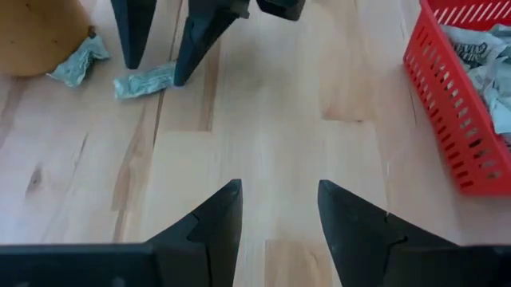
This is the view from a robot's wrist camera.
does the red basket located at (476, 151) fall within 30 cm of gripper tips

yes

